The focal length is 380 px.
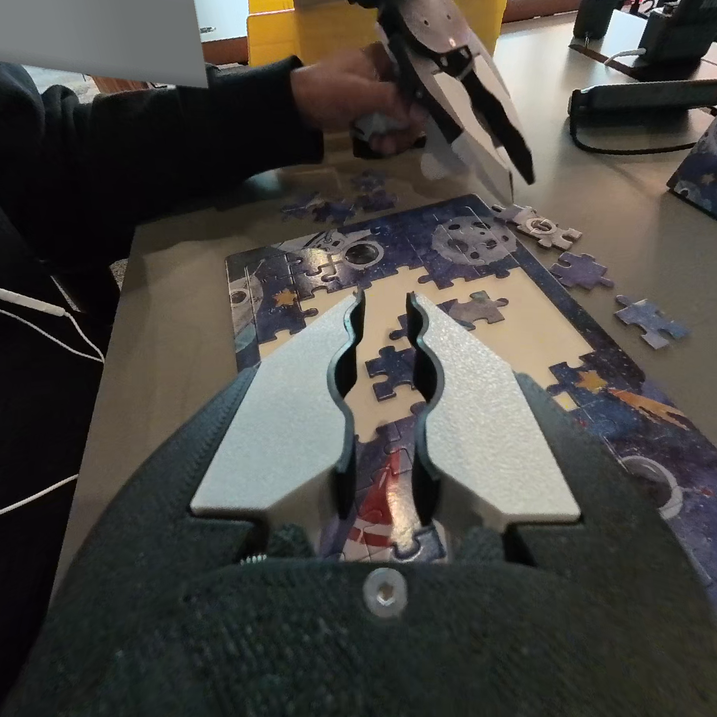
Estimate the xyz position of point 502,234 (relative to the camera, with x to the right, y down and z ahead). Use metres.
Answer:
(0.113, -0.097, 0.281)

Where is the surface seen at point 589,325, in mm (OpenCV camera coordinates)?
(142, -21, 223)

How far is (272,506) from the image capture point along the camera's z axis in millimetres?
67

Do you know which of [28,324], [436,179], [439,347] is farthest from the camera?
[436,179]

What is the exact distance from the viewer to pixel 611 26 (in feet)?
1.755

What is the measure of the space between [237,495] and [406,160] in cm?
37.4

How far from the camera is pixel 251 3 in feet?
1.643

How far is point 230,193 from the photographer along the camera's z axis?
36.0 cm

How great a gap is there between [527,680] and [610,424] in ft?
0.593

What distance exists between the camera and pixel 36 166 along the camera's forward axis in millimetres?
310

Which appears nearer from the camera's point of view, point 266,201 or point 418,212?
point 418,212

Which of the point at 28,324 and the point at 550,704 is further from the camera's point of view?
the point at 28,324

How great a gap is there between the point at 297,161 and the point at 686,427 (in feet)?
1.164

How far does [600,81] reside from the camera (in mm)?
426

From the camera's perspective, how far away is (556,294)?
23.9 cm

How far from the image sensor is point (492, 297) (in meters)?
0.246

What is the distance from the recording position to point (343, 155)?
385mm

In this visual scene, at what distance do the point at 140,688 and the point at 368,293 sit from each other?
0.232 meters

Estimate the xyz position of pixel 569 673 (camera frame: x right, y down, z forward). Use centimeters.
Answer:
(2.4, 3.5, 4.4)

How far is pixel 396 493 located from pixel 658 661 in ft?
0.467

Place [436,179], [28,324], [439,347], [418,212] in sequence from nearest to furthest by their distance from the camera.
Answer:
1. [439,347]
2. [28,324]
3. [418,212]
4. [436,179]

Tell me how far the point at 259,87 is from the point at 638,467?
375 mm

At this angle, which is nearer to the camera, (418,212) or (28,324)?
(28,324)
